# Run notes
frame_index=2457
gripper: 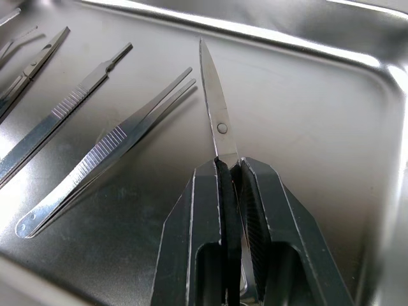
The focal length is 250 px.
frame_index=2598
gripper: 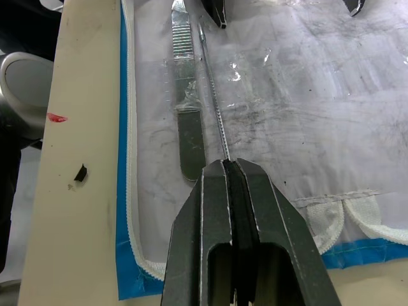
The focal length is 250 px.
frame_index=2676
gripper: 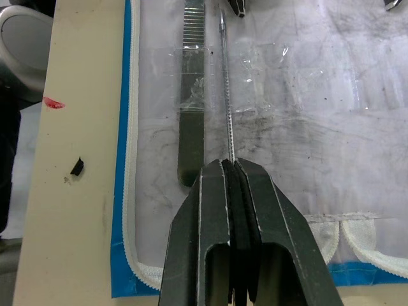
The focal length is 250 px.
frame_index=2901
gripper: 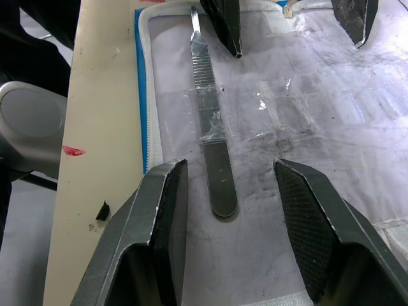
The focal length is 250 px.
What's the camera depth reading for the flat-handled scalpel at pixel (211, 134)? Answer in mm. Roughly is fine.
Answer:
115 millimeters
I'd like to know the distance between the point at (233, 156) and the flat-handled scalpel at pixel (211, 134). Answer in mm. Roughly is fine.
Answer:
14 millimeters
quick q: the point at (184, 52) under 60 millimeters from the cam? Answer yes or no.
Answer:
no
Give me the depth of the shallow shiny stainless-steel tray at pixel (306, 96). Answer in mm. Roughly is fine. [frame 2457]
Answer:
140 millimeters
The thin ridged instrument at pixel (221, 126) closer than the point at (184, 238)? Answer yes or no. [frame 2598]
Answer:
no
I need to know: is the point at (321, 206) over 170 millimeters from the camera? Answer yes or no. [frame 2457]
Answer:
no
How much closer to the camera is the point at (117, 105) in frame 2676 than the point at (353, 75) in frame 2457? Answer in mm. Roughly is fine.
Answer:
27 millimeters
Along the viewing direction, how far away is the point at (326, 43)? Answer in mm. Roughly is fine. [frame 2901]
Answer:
150 millimeters
